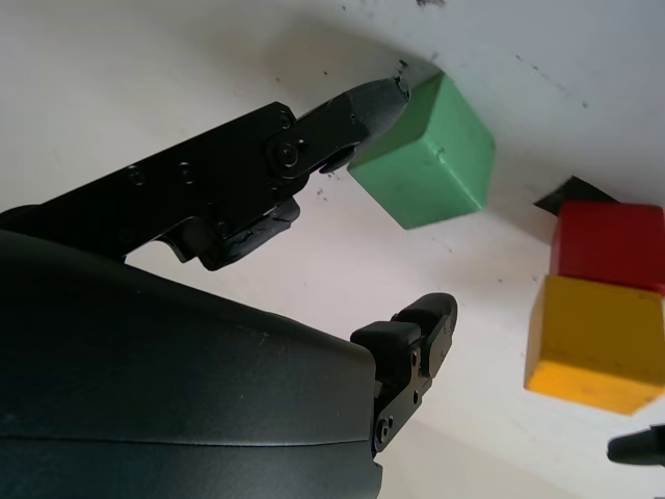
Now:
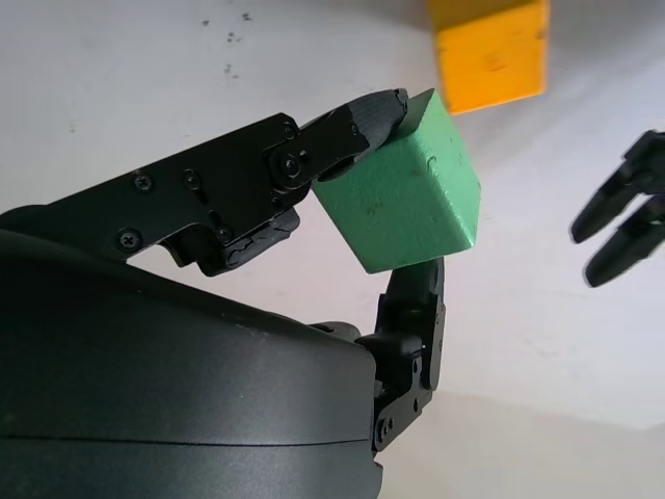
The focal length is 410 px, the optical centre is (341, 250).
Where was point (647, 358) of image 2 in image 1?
[638, 477]
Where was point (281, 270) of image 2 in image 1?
[315, 318]
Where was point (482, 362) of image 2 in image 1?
[479, 425]
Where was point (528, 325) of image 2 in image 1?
[533, 423]
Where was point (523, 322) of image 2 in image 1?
[529, 420]
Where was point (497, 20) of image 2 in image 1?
[612, 377]
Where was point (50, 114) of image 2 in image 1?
[126, 159]
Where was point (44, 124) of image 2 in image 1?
[119, 162]
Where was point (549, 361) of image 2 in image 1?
[542, 446]
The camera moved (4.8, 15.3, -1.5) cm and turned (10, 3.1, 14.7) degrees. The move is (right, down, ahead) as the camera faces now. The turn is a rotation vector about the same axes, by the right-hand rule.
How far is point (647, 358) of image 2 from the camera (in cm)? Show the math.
In image 1: (638, 477)
Lens distortion: small
With the camera's turn undone = (638, 477) rotated by (-10, -3.1, -14.7) degrees = (692, 478)
Parallax in y = 478 - 358 = 120 px
Pixels from centre = 478 - 250 = 228 px
Depth = (focal length * move down - pixels from centre * move ahead) / parallax = (410 * 15.3 - 228 * (-1.5)) / 120 = (6273 - (-342)) / 120 = 6615 / 120 = 55.1 cm
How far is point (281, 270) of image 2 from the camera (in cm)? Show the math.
In image 1: (315, 318)
Lens distortion: small
With the camera's turn undone = (315, 318) rotated by (-10, -3.1, -14.7) degrees = (320, 402)
Parallax in y = 402 - 270 = 132 px
Pixels from centre = 402 - 250 = 152 px
Depth = (focal length * move down - pixels from centre * move ahead) / parallax = (410 * 15.3 - 152 * (-1.5)) / 132 = (6273 - (-228)) / 132 = 6501 / 132 = 49.2 cm
